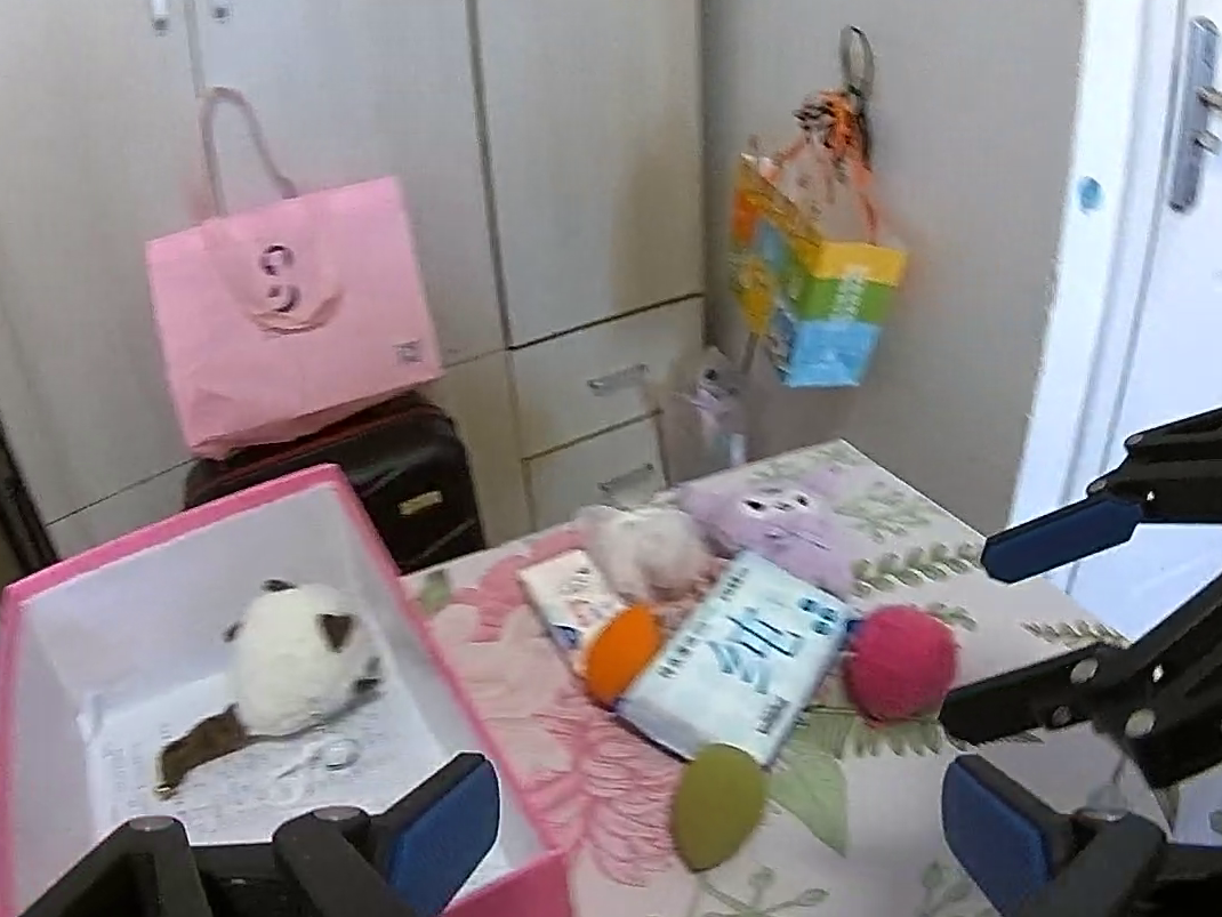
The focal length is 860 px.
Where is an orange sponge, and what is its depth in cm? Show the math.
Pixel: (629, 640)
Opposite edges: (587, 690), (653, 615)
Size in the image = sqrt((653 - 587)^2 + (690 - 615)^2) = 100 px
Actual size: about 5.1 cm
Distance = focal length * actual size / size in the image = 860 * 5.1 / 100 = 43.9 cm
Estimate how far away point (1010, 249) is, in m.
0.785
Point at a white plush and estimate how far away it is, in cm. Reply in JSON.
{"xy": [305, 654], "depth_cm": 37.7}
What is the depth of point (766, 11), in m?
0.964
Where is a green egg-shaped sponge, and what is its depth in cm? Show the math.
Pixel: (717, 804)
Opposite edges: (682, 857), (749, 755)
Size in the image = sqrt((749 - 682)^2 + (857 - 755)^2) = 122 px
Actual size: about 5.3 cm
Distance = focal length * actual size / size in the image = 860 * 5.3 / 122 = 37.4 cm
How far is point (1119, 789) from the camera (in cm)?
38.8
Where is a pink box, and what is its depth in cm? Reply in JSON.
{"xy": [109, 660], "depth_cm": 38.9}
